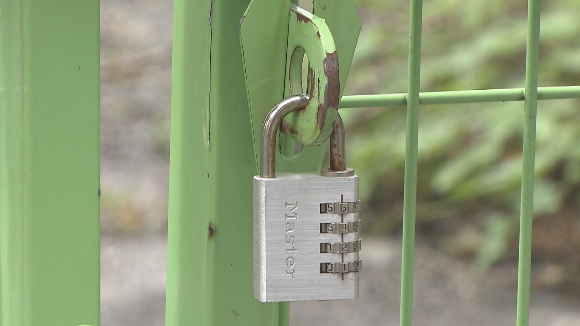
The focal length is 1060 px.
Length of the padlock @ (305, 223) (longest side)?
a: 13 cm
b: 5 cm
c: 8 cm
c
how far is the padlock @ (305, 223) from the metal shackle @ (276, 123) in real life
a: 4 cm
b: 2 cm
a
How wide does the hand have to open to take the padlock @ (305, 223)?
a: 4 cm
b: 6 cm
a
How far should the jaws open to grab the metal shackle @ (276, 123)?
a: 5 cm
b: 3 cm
b
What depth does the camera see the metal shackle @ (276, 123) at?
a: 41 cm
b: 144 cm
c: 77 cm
a
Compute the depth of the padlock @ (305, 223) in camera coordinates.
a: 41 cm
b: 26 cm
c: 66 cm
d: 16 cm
a
